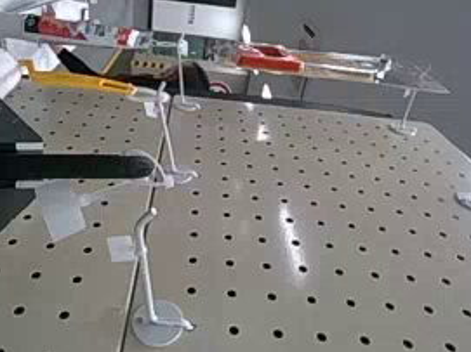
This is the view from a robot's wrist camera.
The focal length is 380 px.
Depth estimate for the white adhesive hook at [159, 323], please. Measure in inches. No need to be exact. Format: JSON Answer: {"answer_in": 9}
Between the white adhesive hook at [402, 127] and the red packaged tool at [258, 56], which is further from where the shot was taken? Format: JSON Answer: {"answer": "white adhesive hook"}
